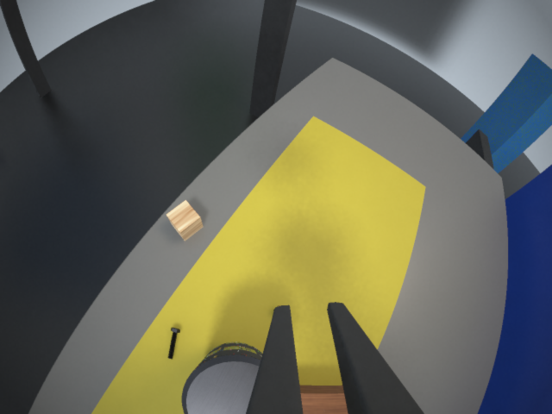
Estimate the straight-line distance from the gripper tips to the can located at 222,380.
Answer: About 8.3 cm
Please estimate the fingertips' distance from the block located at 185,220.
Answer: About 19.3 cm
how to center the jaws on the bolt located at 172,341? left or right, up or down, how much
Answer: 12.2 cm to the left and 13.1 cm down
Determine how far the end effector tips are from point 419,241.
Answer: About 30.6 cm
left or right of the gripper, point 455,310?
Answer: Right
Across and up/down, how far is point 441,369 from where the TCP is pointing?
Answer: 22.7 cm to the right and 22.8 cm down
